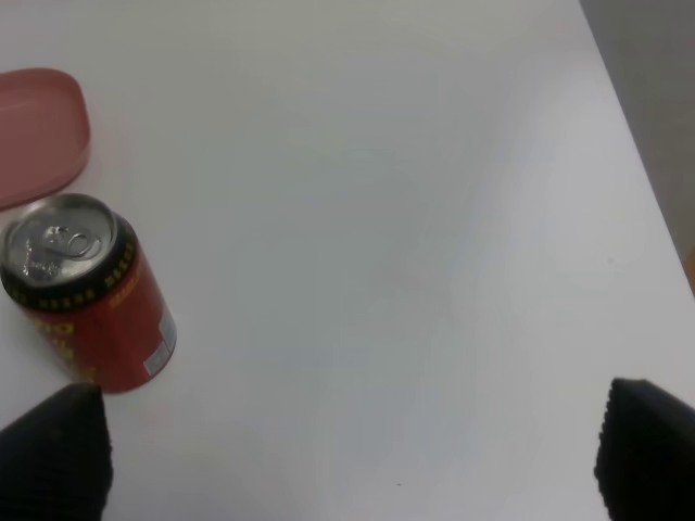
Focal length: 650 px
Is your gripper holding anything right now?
No, it looks empty.
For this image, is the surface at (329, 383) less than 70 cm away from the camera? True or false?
true
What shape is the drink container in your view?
It is a cylinder.
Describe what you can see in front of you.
A red drink can with a black band around its top stands on a plain white tabletop, on the left side of the view. Behind it is part of a flat, pinkish-red item with rounded corners. Dark gripper fingers show at the lower left and lower right, and most of the table is empty.
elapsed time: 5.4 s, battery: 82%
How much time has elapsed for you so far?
5.4 seconds
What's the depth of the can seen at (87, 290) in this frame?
approximately 31.7 cm
